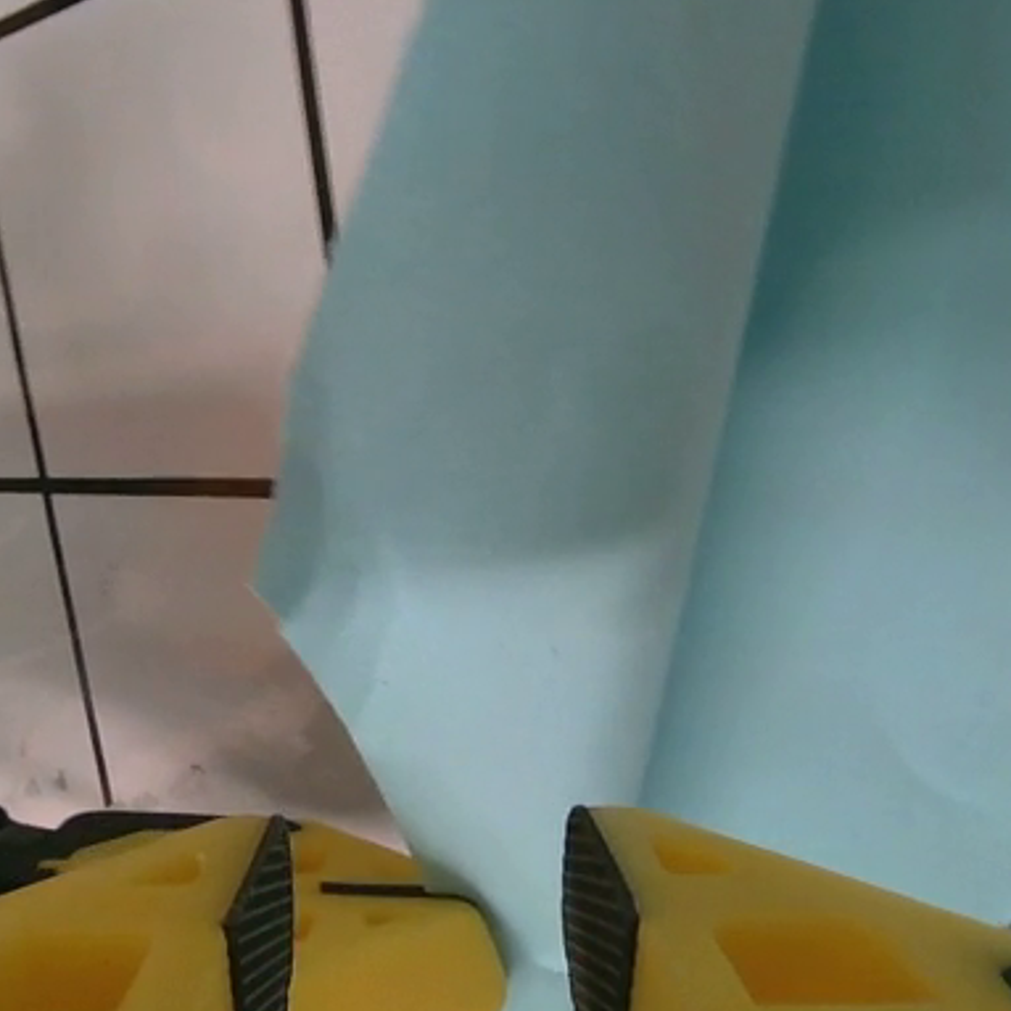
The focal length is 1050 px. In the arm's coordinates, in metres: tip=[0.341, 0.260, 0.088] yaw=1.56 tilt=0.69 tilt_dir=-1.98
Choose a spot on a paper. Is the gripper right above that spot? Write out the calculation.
Paper: pixel (830, 365)
Spot straight below the gripper: (739, 623)
Offset right in the picture ≈ 0.011 m
Offset up in the picture ≈ 0.038 m
Picture right, in the arm's axes = (cos(yaw), sin(yaw)) = (cos(1.56), sin(1.56)) = (0.011, 1.000)
Picture up, in the arm's axes = (-sin(yaw), cos(yaw)) = (-1.000, 0.011)
Move = offset right × picture right + offset up × picture up = 0.011 × (0.011, 1.000) + 0.038 × (-1.000, 0.011) = (-0.038, 0.011) m
Target = tip + move = (0.341, 0.260) + (-0.038, 0.011) = (0.303, 0.271) m
Distance to move = √((-0.038)² + 0.011²) = 0.040 m
Lined up (within 0.02 m)? 0.040 ≥ 0.02, so no
